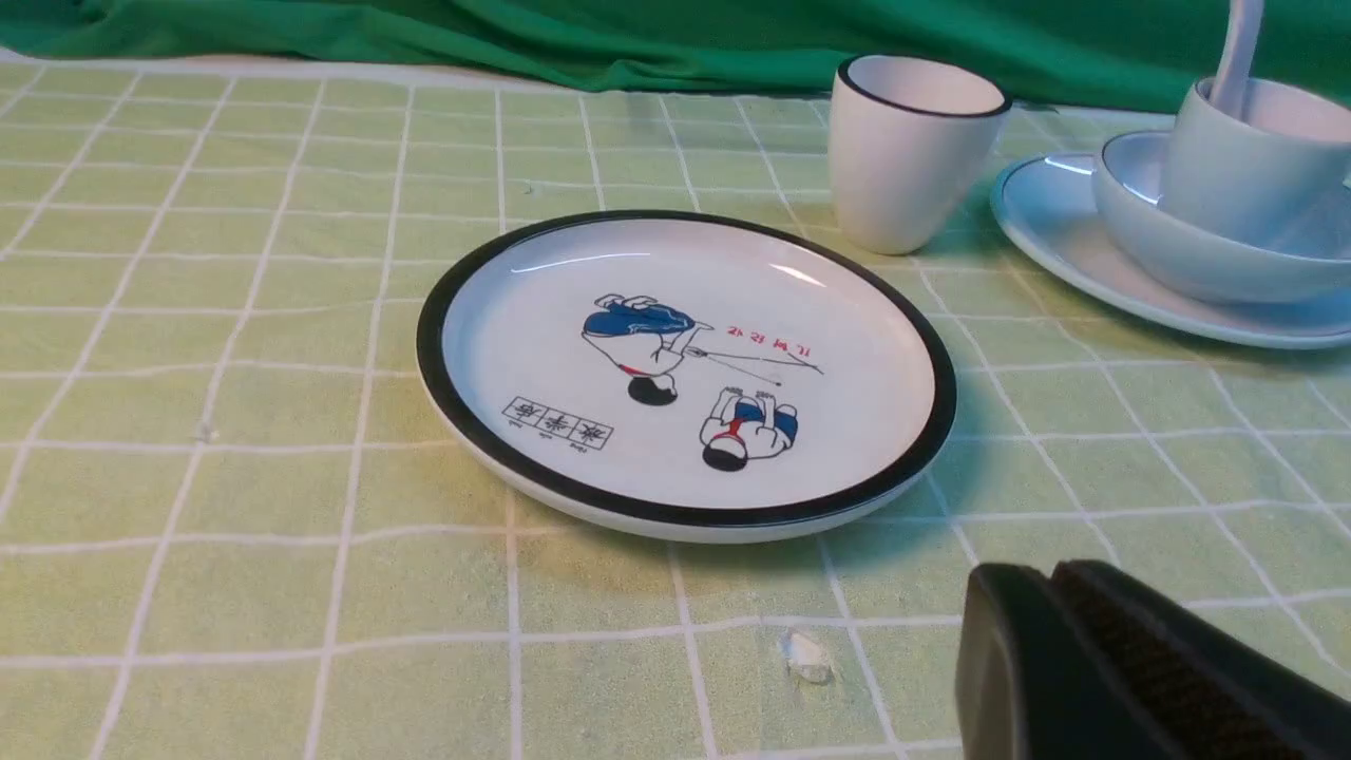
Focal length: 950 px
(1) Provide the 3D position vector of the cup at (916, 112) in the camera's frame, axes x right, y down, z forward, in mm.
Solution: 98, -115, 392
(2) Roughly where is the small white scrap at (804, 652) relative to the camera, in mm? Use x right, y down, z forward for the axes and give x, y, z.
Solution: 35, 72, 263
